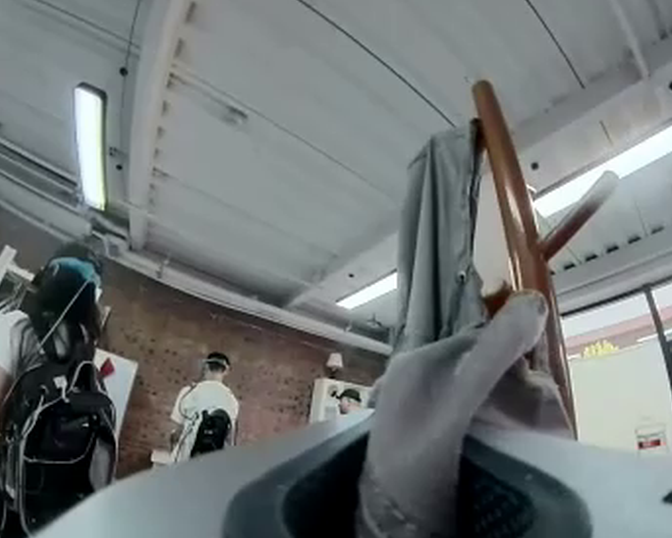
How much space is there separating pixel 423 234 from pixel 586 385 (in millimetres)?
3327

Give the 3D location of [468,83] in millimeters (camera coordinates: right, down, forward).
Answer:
(667, -1007, 1320)

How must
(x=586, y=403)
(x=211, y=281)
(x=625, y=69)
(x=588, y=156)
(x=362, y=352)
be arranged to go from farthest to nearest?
1. (x=362, y=352)
2. (x=211, y=281)
3. (x=586, y=403)
4. (x=588, y=156)
5. (x=625, y=69)

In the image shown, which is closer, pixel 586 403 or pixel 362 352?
pixel 586 403

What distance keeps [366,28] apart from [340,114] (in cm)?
53.3

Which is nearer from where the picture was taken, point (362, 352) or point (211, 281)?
point (211, 281)

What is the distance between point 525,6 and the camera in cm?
90.4

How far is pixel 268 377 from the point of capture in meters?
3.574

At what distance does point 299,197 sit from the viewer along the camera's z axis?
2.377 meters

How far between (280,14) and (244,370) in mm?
3437

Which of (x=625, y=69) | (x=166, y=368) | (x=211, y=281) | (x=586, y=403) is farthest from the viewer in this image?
(x=211, y=281)

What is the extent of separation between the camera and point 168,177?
241.2cm

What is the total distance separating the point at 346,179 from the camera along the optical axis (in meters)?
2.121

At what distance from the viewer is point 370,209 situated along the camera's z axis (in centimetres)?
235.1

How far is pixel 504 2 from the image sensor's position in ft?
3.039

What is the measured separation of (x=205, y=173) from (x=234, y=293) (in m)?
1.659

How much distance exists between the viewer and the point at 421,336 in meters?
0.245

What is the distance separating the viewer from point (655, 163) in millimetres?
1283

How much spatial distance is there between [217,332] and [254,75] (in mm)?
2898

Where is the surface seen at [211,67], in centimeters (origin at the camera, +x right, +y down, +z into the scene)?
(-76.4, -114.7, 152.4)

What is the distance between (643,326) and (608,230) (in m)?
1.101

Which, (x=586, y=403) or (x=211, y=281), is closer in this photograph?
(x=586, y=403)

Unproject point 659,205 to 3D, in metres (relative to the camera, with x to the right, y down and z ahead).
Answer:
(2.641, -0.560, 1.540)
